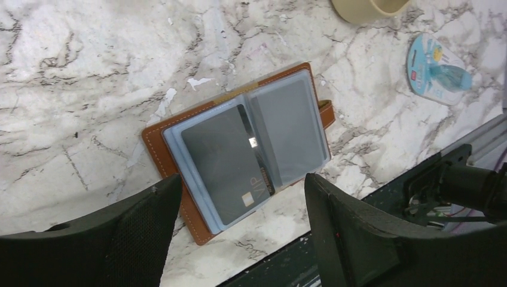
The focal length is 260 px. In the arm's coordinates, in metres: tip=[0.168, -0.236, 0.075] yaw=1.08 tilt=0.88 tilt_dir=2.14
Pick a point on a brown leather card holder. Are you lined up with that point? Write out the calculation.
Brown leather card holder: pixel (159, 150)
Where the gripper would land if it went straight down: (208, 162)
Error right in the image ≈ -0.034 m
Error up in the image ≈ 0.010 m
Image right, in the arm's axes = (cos(yaw), sin(yaw)) = (cos(1.08), sin(1.08)) = (0.471, 0.882)
Image up, in the arm's axes = (-sin(yaw), cos(yaw)) = (-0.882, 0.471)
Move = error right × image right + error up × image up = -0.034 × (0.471, 0.882) + 0.010 × (-0.882, 0.471) = (-0.025, -0.025) m
Goal = tip + move = (0.168, -0.236) + (-0.025, -0.025) = (0.143, -0.261) m
Length of the move = √((-0.025)² + (-0.025)²) = 0.035 m
Lined up (within 0.02 m)? 0.035 ≥ 0.02, so no
